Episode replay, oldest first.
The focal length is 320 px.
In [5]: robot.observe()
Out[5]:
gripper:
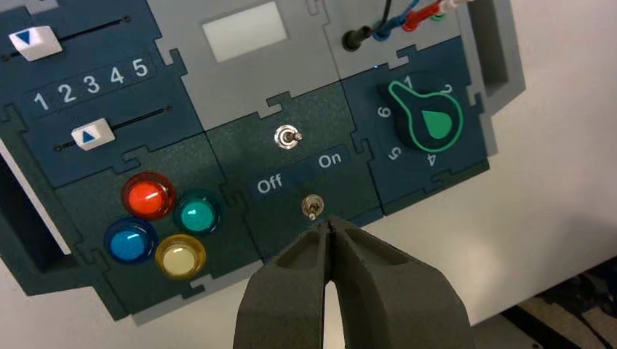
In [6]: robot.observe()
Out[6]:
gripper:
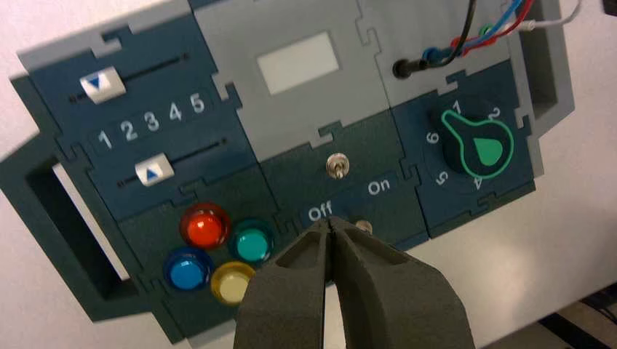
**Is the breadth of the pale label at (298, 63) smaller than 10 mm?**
Nope

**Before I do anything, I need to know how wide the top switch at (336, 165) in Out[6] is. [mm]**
About 17 mm

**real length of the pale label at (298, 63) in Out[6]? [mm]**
About 49 mm

